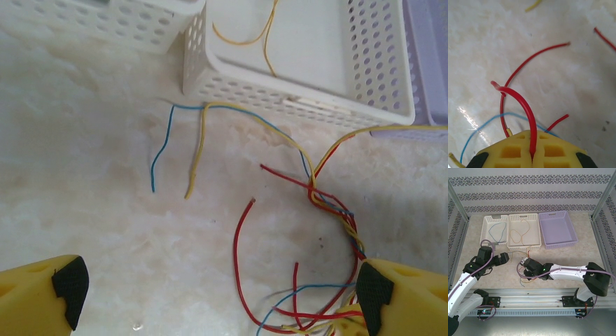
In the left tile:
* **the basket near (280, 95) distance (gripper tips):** 7.3 inches.
